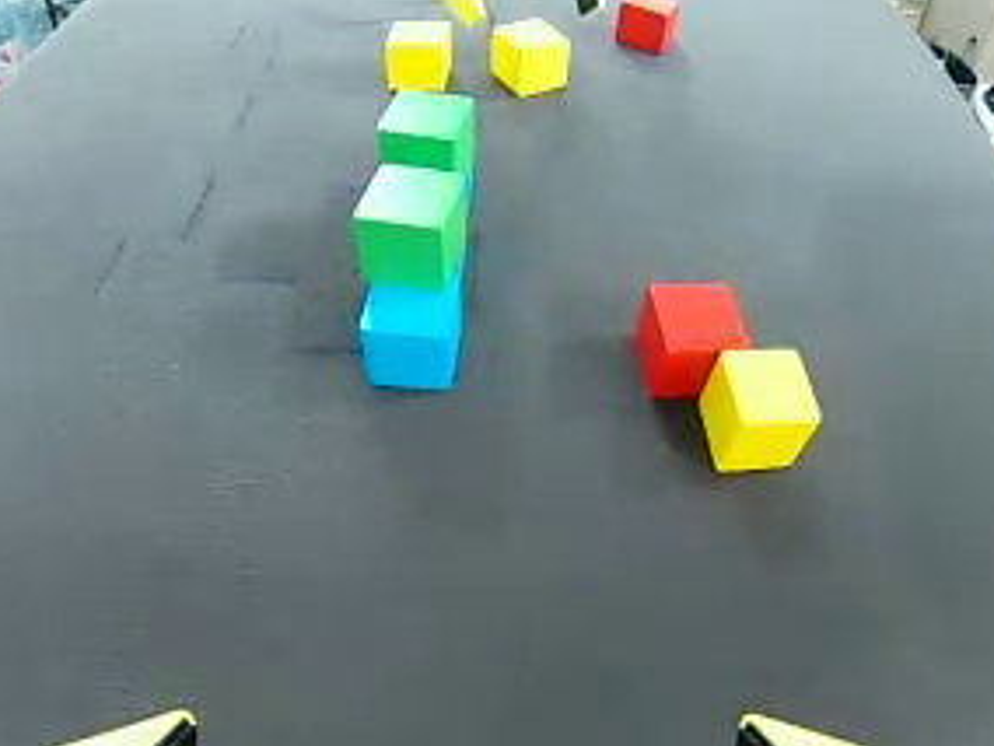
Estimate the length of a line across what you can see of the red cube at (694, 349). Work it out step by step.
Real size ≈ 4.0 cm
Edges: (694, 285), (694, 397)
Size in the image = 397 − 285 = 112 px
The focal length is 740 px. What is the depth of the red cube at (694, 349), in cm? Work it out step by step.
Depth = focal length × real size ÷ size in the image = 740 × 4.0 ÷ 112 = 26.4 cm
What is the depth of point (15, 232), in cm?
31.7
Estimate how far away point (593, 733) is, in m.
0.201
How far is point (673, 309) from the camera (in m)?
0.243
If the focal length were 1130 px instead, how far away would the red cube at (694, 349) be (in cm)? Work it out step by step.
Depth = focal length × real size ÷ size in the image = 1130 × 4.0 ÷ 112 = 40.4 cm
